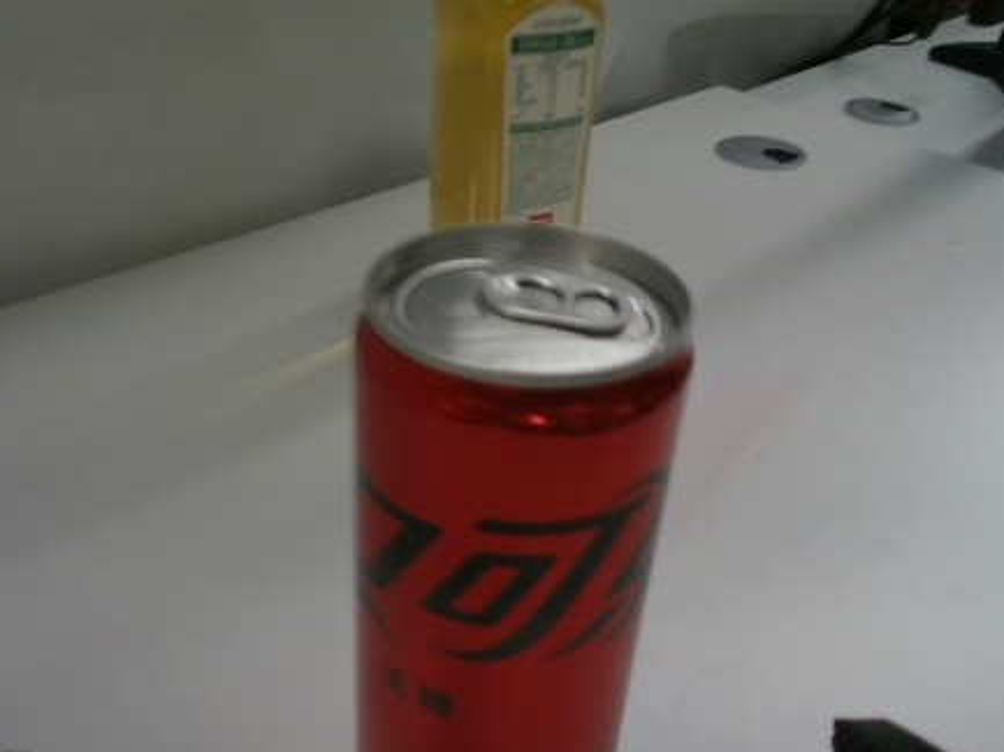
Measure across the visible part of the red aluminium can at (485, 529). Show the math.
Actual size ≈ 5.3 cm
Opposite edges: (358, 529), (659, 529)
Size in pixels = 659 − 358 = 301 px
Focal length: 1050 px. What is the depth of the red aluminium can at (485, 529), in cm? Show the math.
Distance from the camera = focal length × actual size ÷ size in pixels = 1050 × 5.3 ÷ 301 = 18.5 cm
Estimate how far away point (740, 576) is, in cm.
30.4
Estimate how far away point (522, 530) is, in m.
0.167
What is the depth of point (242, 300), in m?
0.417
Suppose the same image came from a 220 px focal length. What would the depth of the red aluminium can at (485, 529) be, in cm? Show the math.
Distance from the camera = focal length × actual size ÷ size in pixels = 220 × 5.3 ÷ 301 = 3.9 cm
